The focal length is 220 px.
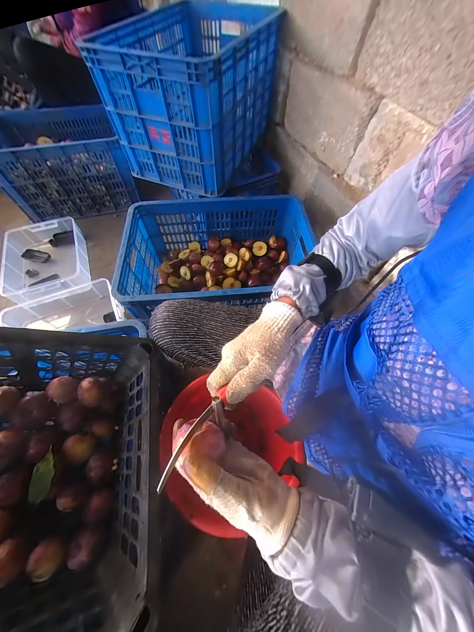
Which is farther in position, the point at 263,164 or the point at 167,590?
the point at 263,164

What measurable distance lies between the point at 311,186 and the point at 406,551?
36.20 inches

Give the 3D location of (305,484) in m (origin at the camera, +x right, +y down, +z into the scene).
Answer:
(0.113, 0.276, 0.363)

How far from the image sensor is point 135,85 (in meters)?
0.55

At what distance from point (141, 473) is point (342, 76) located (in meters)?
0.99

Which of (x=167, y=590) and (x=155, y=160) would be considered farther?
(x=155, y=160)

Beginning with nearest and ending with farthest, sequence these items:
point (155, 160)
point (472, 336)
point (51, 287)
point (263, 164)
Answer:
1. point (472, 336)
2. point (155, 160)
3. point (51, 287)
4. point (263, 164)

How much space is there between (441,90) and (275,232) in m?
0.49

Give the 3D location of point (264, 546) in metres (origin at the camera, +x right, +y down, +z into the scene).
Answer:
(0.024, 0.199, 0.191)

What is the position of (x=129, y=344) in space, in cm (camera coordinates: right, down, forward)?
(-18.0, 4.8, 36.5)

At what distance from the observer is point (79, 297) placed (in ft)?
2.77

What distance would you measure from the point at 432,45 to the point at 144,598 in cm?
94.8

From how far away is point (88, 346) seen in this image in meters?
0.34

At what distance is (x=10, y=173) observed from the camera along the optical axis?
859 mm

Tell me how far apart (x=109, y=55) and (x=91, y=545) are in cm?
101.7

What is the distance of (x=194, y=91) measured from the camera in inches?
19.68

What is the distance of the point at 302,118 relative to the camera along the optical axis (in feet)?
2.39

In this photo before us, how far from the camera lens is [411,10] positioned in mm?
404

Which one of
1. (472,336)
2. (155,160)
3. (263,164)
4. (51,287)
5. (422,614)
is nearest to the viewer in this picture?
(472,336)

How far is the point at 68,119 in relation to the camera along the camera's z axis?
1034mm

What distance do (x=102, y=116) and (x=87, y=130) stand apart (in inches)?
5.22

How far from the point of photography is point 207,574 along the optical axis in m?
0.53

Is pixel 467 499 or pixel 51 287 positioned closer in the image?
pixel 467 499
